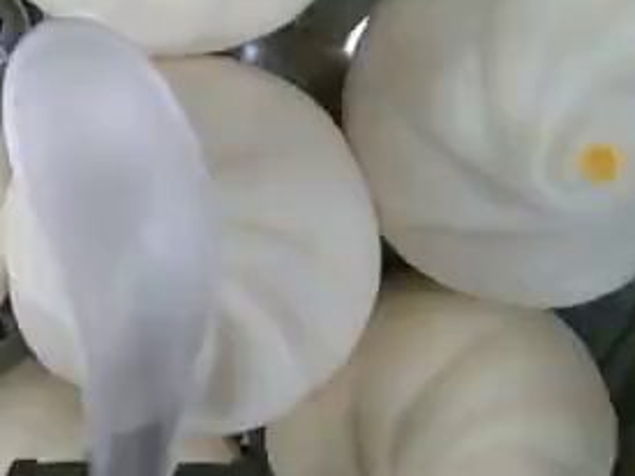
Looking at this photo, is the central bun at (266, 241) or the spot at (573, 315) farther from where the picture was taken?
spot at (573, 315)
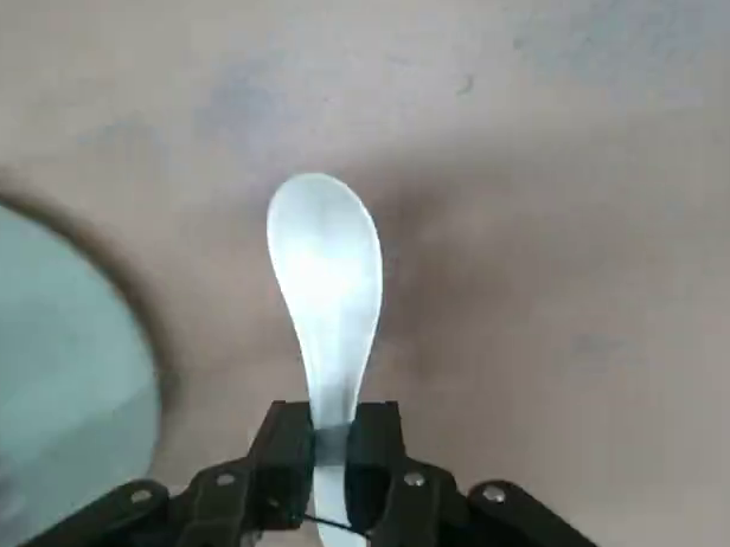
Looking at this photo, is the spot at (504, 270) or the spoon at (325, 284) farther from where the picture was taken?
spot at (504, 270)
